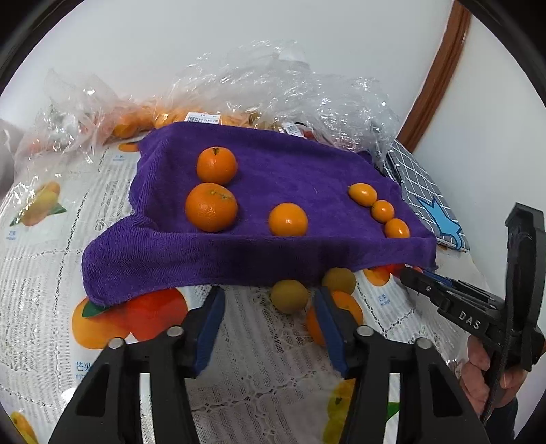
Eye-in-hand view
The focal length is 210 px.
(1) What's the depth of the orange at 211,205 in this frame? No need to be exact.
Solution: 15 centimetres
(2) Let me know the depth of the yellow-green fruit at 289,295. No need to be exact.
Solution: 13 centimetres
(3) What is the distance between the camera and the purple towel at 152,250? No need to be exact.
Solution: 11 centimetres
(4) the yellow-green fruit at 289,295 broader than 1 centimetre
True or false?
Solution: true
